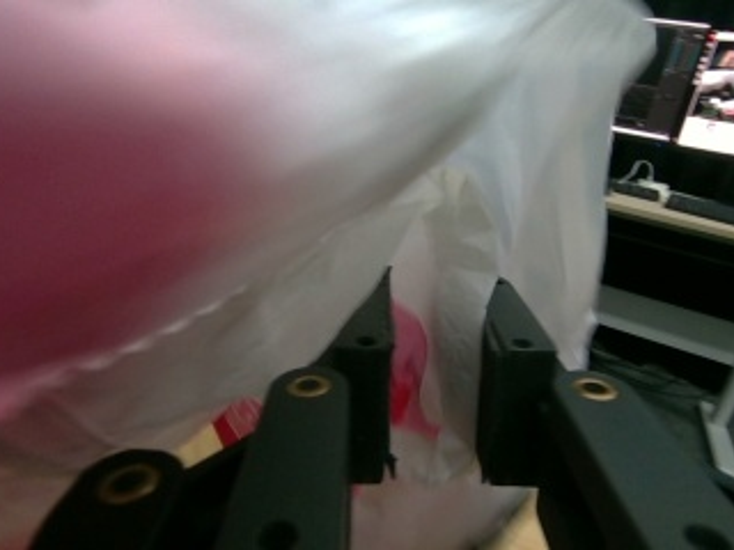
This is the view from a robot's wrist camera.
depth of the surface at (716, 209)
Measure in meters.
I'd estimate 1.3 m.

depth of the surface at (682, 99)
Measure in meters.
I'd estimate 1.5 m.

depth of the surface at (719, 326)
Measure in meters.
I'd estimate 1.6 m.

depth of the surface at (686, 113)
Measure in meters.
I'd estimate 1.5 m.

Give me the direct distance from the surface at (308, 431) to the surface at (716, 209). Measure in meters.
Approximately 1.6 m.

